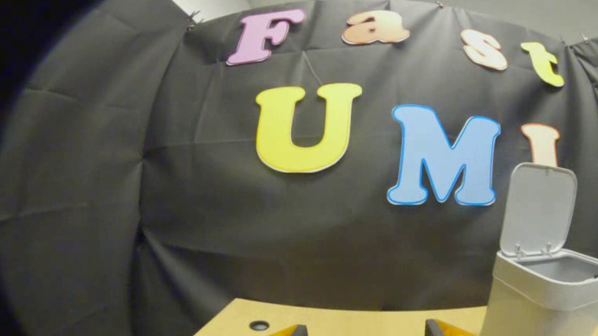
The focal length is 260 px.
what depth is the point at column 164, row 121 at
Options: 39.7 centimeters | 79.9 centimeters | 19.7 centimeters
79.9 centimeters
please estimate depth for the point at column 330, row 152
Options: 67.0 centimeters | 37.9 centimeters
67.0 centimeters
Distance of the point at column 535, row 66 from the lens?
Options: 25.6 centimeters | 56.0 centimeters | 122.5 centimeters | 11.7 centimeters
56.0 centimeters
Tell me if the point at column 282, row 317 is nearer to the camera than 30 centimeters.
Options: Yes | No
No
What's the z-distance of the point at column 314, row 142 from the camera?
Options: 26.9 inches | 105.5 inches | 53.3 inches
26.9 inches
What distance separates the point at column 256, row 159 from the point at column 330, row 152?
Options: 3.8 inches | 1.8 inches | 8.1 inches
8.1 inches
